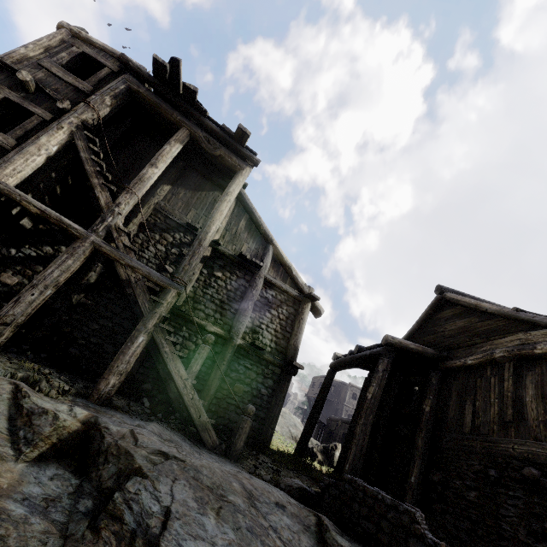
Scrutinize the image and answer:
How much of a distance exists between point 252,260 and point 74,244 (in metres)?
5.74

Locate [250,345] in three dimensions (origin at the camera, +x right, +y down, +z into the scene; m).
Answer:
(-0.83, 2.64, 10.01)

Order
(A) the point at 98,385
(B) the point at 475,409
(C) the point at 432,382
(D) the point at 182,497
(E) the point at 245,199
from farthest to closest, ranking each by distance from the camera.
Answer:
(E) the point at 245,199, (C) the point at 432,382, (B) the point at 475,409, (A) the point at 98,385, (D) the point at 182,497

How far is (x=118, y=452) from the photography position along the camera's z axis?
4.44 meters

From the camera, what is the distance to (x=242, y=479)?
4.99m

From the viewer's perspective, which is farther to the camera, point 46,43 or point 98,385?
point 46,43

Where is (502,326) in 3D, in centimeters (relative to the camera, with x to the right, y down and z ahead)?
(711, 166, 851)

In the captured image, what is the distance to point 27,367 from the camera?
5.29 meters

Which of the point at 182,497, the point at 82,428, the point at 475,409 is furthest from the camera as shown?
the point at 475,409

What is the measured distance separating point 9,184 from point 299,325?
31.5ft

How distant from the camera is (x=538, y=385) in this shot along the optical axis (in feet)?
21.8

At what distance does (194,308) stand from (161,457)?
17.5 ft

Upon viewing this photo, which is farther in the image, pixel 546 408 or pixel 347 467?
pixel 347 467

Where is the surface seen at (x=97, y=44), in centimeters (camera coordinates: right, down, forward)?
(-556, -720, 861)

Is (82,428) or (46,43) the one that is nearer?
(82,428)

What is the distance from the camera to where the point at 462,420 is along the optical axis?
809cm

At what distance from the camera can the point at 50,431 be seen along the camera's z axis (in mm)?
4047

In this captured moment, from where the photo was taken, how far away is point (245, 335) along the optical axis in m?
10.1

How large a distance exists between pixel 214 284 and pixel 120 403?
4.76 meters

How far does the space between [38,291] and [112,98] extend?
6.08 metres

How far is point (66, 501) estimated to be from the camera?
3.85 m

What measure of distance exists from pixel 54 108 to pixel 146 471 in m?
9.26

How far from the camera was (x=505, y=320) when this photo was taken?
8.48 metres
